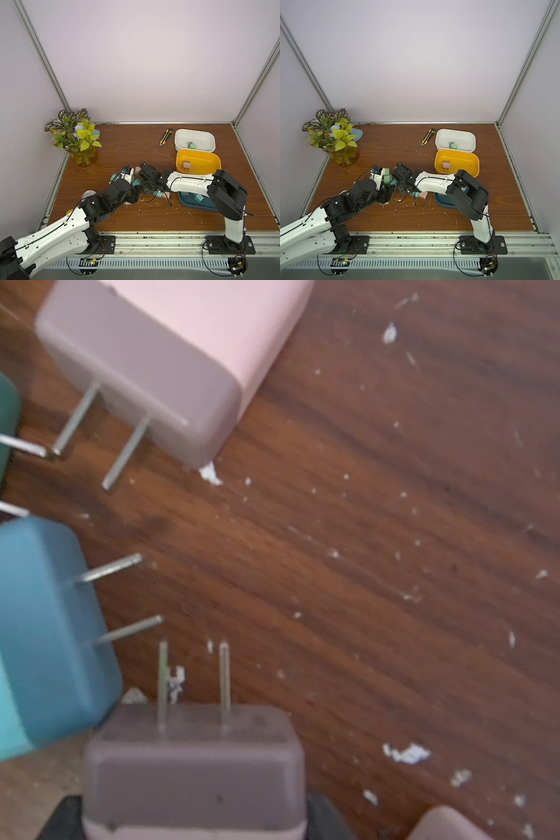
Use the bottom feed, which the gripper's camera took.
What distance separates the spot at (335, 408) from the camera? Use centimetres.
12.5 centimetres

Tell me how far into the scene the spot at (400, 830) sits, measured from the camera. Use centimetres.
11.9 centimetres

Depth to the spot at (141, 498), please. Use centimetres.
11.3 centimetres

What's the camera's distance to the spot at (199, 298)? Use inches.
3.6 inches

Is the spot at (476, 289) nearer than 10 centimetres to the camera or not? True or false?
false

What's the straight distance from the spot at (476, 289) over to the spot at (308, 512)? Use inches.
2.8 inches

